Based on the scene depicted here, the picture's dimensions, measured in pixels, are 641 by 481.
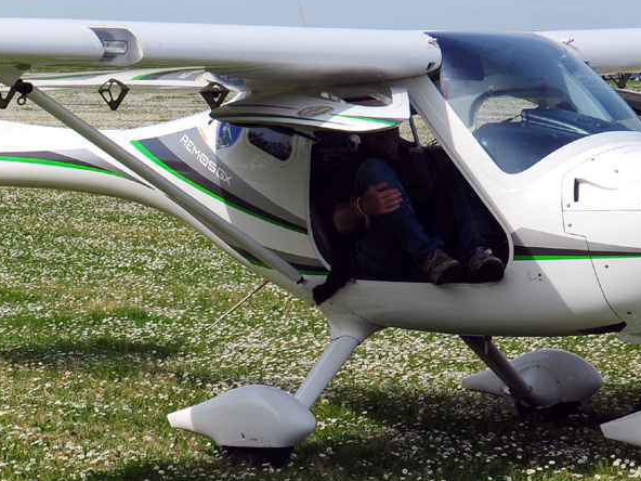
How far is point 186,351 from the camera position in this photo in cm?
1137

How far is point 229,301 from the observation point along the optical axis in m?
13.8

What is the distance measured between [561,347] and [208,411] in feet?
15.0

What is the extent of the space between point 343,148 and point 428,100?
0.70 m

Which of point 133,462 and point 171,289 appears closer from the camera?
point 133,462

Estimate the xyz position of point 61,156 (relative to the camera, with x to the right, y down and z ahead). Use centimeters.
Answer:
(-200, -65, 941)

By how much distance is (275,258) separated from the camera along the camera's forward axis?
27.5 ft

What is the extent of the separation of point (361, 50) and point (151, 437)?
3176 millimetres

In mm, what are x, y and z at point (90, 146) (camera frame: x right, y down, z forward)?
(-1801, -735, 9560)

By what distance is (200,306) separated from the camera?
1349 cm

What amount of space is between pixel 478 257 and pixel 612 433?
1521 mm

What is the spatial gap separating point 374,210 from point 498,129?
89cm

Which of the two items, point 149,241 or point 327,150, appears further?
point 149,241

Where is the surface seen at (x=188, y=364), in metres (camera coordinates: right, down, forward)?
(-1.16, 1.09, 10.88)

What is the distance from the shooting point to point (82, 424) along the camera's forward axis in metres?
9.07

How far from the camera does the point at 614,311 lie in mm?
7489

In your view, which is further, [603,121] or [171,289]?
[171,289]

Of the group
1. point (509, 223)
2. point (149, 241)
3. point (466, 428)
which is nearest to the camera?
point (509, 223)

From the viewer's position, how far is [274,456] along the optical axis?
313 inches

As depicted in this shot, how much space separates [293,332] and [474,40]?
15.8 ft

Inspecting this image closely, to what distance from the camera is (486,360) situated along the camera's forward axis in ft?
29.3

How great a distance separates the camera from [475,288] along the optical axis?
778 cm

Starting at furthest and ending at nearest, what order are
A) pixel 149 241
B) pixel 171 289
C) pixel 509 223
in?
pixel 149 241 > pixel 171 289 > pixel 509 223
